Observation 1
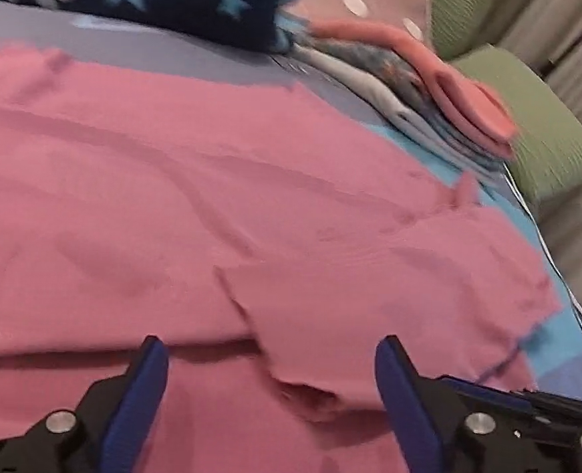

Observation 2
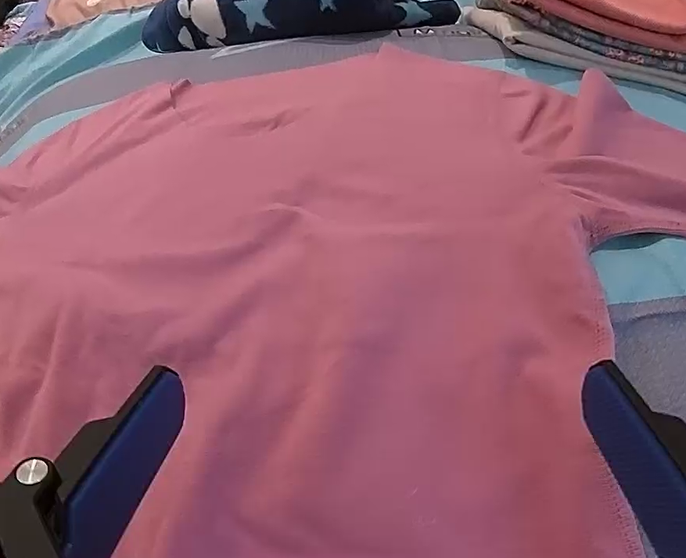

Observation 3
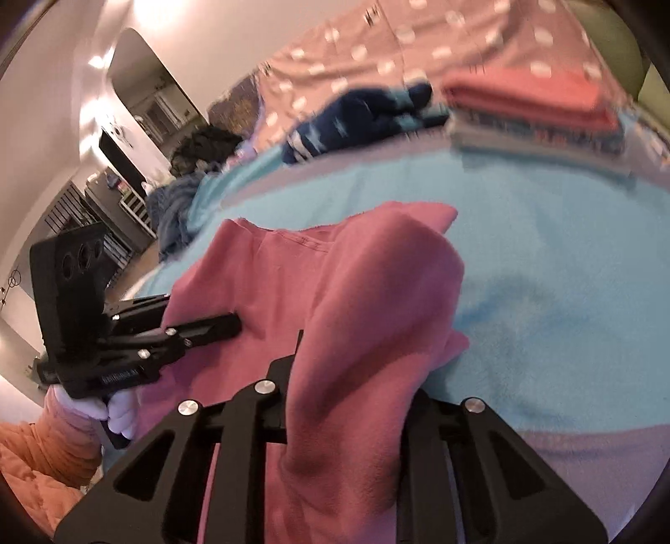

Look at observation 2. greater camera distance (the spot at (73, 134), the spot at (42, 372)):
the spot at (73, 134)
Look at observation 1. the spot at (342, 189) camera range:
25.1 cm
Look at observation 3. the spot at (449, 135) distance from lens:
23.2 cm
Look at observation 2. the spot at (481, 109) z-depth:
30.6 cm
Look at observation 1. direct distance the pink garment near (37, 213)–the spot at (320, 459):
14.5 cm
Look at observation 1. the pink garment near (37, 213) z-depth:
14.0 cm
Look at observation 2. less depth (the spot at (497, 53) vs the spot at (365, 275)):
the spot at (365, 275)
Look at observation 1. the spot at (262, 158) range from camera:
23.1 cm
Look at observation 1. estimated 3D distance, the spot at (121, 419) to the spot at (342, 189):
19.8 cm
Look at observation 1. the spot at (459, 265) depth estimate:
25.7 cm
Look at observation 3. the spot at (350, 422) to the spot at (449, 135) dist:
28.2 cm
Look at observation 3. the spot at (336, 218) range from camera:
26.0 cm
